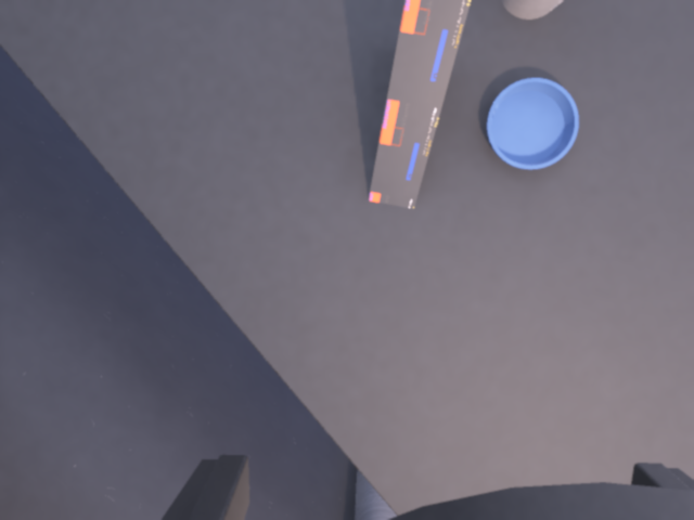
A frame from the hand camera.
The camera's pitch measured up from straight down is 6 deg.
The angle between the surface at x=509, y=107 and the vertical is 90 deg.
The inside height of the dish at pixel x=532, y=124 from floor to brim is 12mm.
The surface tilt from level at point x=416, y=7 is 35 deg.
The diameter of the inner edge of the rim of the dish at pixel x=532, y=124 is 72mm.
